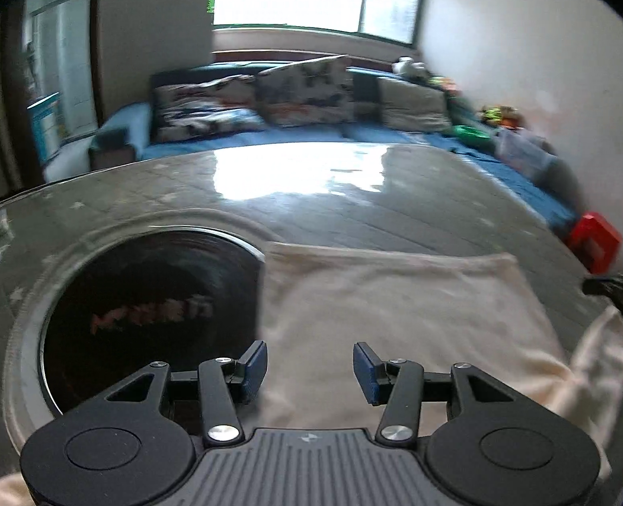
1. For this image, is the glossy grey table @ (x=349, y=202) less than 20 in away from the camera?
yes
2. Can you tell me which is farther away, the spot at (x=535, y=123) or the dark round inset @ (x=148, y=314)?
the spot at (x=535, y=123)
3. Which is the more faraway one, the spot at (x=445, y=296) or the spot at (x=458, y=265)?
the spot at (x=458, y=265)
4. Find the depth of the cream garment @ (x=408, y=314).
9.3 in
5. 100 in: is the spot at (x=392, y=91) farther than that from the camera?
no
